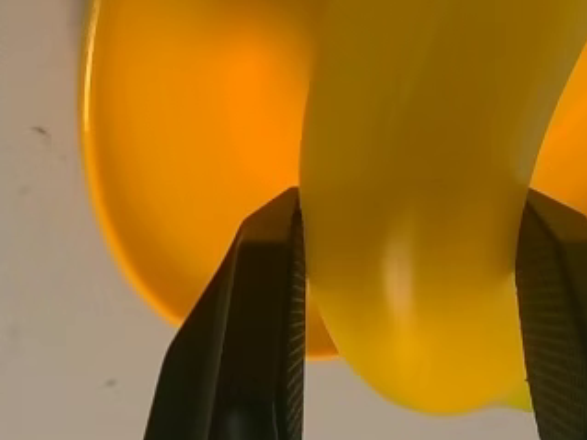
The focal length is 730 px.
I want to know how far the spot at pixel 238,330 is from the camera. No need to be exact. 0.09 m.
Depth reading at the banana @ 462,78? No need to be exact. 0.10 m.
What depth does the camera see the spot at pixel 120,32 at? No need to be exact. 0.12 m.
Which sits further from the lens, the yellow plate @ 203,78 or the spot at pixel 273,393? The yellow plate @ 203,78.
